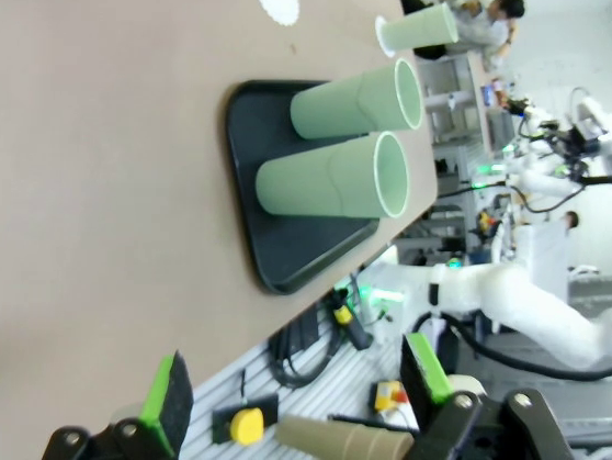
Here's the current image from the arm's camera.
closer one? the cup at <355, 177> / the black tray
The cup is closer to the camera.
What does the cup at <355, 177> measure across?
7.0 cm
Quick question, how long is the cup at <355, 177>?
Looks like 17.3 cm.
